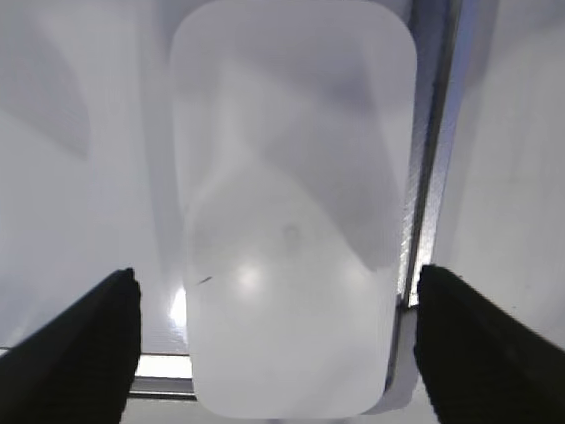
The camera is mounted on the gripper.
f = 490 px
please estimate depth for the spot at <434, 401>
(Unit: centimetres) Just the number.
11.0
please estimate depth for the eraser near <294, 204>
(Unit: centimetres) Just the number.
12.9
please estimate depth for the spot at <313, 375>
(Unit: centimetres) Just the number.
15.4
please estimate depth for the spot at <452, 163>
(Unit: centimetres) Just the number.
16.9
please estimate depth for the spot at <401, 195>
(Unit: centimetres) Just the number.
13.0
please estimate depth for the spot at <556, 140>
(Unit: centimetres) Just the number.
16.6
